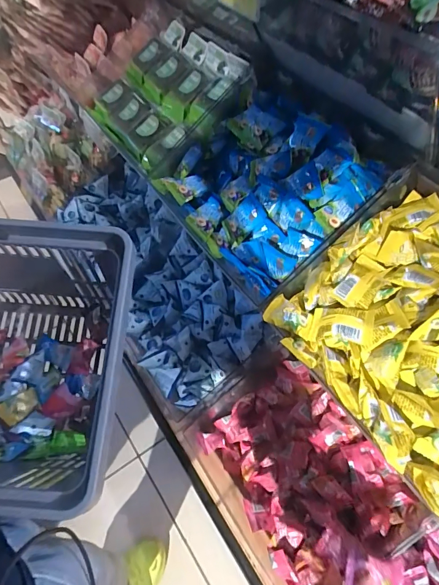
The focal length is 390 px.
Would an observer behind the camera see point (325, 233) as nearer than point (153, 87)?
Yes

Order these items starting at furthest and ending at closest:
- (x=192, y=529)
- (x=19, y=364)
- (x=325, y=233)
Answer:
(x=192, y=529) > (x=19, y=364) > (x=325, y=233)

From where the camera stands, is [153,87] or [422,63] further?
[153,87]

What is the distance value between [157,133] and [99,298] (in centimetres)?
30.3

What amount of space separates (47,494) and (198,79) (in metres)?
0.65

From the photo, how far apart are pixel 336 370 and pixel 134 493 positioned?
37.89 inches

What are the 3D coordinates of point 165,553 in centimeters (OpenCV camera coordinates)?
(-14.5, 69.8, 103.1)

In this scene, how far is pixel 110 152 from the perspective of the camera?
908mm

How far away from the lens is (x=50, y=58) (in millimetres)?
860

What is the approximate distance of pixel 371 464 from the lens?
562mm

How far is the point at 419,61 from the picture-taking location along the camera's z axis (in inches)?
13.21

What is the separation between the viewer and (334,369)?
424 mm

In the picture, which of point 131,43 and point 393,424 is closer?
point 393,424

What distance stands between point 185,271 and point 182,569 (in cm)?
85.1

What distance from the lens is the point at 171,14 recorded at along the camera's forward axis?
71.7 cm

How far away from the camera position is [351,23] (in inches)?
14.44

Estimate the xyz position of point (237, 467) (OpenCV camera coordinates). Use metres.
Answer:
(0.030, 0.300, 0.663)

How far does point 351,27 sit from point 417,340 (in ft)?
1.04

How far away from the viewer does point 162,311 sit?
773 mm

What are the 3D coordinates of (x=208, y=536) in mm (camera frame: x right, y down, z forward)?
(-30, 682, 1078)

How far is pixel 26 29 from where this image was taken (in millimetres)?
920

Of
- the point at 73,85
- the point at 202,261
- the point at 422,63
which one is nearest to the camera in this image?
the point at 422,63

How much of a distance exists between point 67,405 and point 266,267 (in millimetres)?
394
